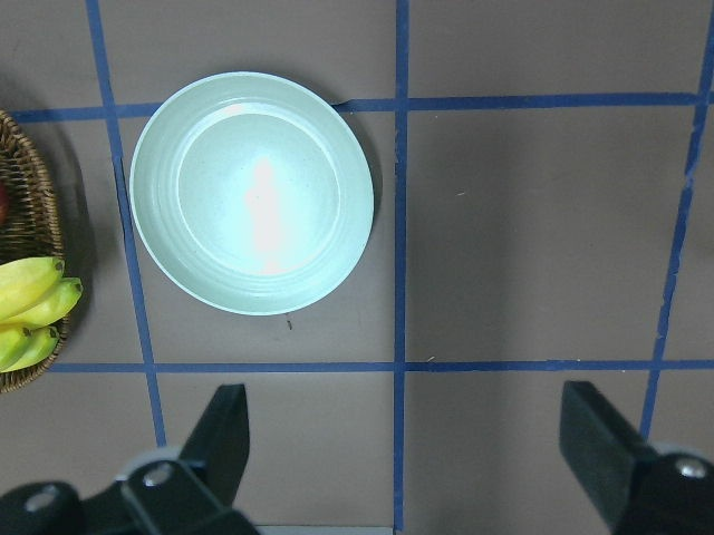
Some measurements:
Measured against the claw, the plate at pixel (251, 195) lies left.
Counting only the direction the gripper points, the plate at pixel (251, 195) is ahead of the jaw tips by 11.4 inches.
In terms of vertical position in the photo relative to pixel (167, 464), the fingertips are further up.
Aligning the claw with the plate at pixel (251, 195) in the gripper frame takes 4.5 inches left and 1.5 inches up.
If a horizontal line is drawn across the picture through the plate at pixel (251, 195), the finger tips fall below it.
